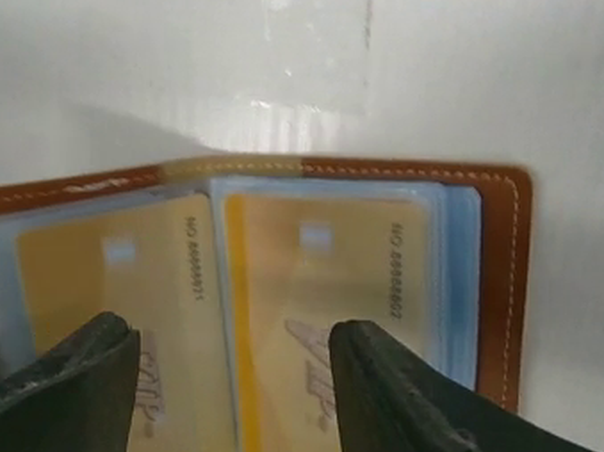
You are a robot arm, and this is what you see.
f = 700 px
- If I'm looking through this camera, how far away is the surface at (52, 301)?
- Roughly 6.9 in.
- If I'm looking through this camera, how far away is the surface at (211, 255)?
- Roughly 7.9 in.
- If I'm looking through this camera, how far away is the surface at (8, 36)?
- Roughly 8.2 in.
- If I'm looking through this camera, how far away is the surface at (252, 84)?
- Roughly 7.4 in.
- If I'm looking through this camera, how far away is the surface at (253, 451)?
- Roughly 8.4 in.
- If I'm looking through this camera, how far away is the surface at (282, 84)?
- Roughly 7.3 in.
